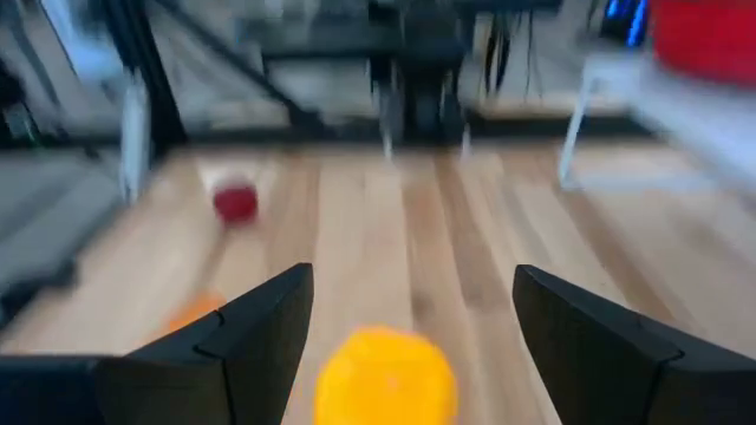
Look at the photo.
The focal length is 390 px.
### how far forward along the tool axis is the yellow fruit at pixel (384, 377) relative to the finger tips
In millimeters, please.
Approximately 45 millimeters.

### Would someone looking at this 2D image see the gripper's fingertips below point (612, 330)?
No.

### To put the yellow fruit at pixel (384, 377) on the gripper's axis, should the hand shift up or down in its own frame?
Down.

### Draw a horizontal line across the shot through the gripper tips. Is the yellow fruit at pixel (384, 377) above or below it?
Below.

